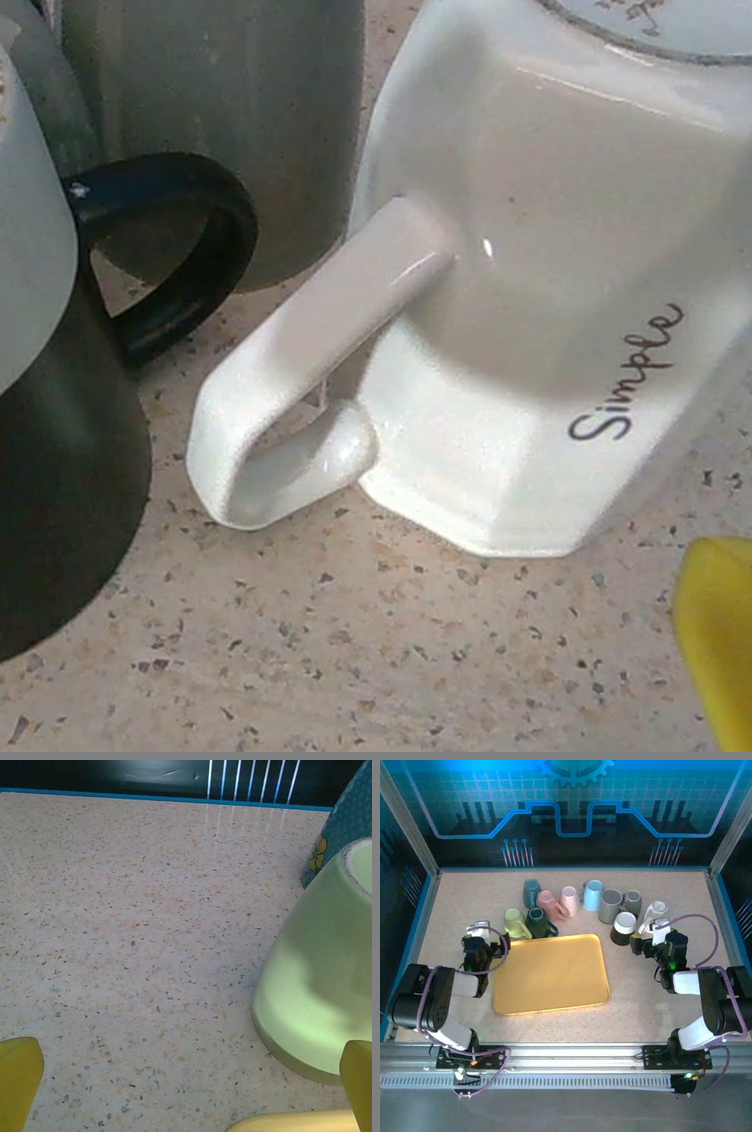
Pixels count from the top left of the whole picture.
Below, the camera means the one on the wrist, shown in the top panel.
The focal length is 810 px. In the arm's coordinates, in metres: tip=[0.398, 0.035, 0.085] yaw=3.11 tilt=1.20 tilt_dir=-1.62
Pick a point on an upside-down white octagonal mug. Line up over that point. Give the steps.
Upside-down white octagonal mug: at (630, 235)
Going straight down, the gripper lands at: (253, 740)
Error right in the picture ≈ 0.046 m
Error up in the picture ≈ 0.038 m
Picture right, in the arm's axes = (cos(yaw), sin(yaw)) = (cos(3.11), sin(3.11)) = (-1.000, 0.032)
Picture up, in the arm's axes = (-sin(yaw), cos(yaw)) = (-0.032, -1.000)
Move = error right × picture right + error up × picture up = 0.046 × (-1.000, 0.032) + 0.038 × (-0.032, -1.000) = (-0.047, -0.037) m
New position = tip + move = (0.398, 0.035) + (-0.047, -0.037) = (0.351, -0.002) m
Length of the move = √((-0.047)² + (-0.037)²) = 0.060 m
Lined up before moving (within 0.02 m)? 0.060 ≥ 0.02, so no
